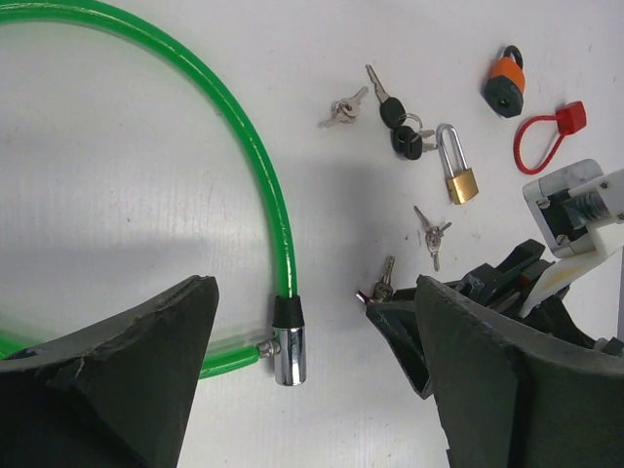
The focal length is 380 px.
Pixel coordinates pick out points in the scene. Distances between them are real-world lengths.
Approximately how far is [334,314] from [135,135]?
18.2cm

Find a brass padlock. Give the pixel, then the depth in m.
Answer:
[458,178], 0.350 m

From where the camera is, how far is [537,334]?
0.09 m

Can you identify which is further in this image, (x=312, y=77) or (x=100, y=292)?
(x=312, y=77)

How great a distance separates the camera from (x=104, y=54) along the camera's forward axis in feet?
0.65

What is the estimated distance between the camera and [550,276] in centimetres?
20.6

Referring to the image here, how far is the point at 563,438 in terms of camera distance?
6.1 centimetres

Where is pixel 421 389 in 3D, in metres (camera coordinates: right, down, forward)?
(0.072, 0.100, 0.252)

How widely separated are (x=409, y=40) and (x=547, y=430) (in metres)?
0.33

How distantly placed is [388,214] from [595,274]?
0.43 m

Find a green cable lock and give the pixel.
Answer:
(263, 165)

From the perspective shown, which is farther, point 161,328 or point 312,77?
point 312,77

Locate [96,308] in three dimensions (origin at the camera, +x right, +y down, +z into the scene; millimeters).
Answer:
(-116, 38, 202)

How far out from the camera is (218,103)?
0.23m

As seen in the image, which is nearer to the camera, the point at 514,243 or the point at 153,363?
the point at 153,363

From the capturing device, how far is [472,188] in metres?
0.36

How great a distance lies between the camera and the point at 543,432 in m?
0.07

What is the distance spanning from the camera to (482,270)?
20.6 cm

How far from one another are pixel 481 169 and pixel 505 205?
0.06m
